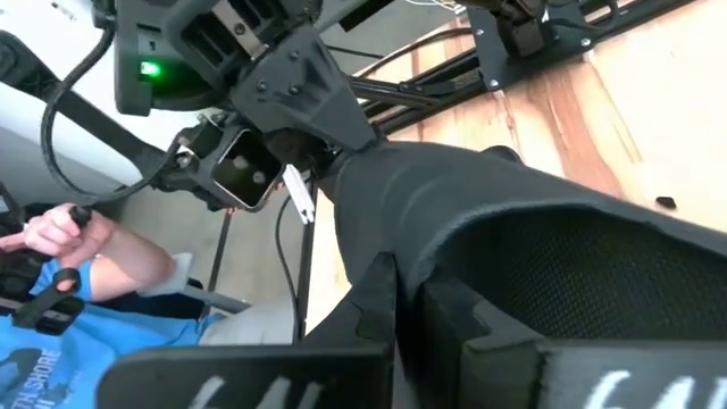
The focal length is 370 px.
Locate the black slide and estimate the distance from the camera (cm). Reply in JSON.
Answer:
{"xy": [410, 267], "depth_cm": 9.2}

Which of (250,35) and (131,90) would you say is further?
(131,90)

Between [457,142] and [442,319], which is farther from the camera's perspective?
[457,142]

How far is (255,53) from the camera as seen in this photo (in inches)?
6.71

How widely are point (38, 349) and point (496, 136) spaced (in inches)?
32.54

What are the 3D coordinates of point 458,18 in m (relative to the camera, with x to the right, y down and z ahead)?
(0.140, -0.298, 0.584)

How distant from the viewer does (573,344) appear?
3.6cm

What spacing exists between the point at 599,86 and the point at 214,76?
0.41 m

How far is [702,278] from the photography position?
0.11 m

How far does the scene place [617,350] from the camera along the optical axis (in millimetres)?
35

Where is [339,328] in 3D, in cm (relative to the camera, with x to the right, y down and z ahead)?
(-0.5, 2.1, 6.3)

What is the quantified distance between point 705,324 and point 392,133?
1.569ft

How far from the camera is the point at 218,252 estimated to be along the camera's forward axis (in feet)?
6.73

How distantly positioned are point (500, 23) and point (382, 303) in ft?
1.49

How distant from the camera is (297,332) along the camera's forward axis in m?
0.49

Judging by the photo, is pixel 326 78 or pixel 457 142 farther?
pixel 457 142

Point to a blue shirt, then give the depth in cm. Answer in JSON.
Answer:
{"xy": [125, 331], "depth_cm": 73.7}

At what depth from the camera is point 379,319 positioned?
2.61 inches

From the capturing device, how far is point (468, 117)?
1.611 ft
